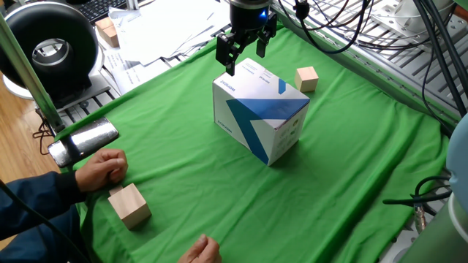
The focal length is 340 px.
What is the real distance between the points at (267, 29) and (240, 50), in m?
0.10
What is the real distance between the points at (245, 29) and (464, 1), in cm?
37.9
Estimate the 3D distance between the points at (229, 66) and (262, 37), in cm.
9.0
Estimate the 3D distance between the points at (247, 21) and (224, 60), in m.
0.09
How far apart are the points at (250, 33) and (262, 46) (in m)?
0.09
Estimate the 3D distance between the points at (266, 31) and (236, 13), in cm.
13.0
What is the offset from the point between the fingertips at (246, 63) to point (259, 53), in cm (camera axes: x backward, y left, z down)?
-1.4, -3.2, -2.4
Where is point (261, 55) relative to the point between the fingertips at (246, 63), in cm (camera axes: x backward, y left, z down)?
-1.4, -3.5, -1.9
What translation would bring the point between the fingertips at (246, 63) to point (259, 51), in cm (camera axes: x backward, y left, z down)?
-1.2, -3.0, -2.9
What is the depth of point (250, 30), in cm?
66.7
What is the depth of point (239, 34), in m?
0.65
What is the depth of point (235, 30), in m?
0.65
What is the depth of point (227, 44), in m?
0.65
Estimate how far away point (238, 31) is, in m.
0.65
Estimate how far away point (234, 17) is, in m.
0.63
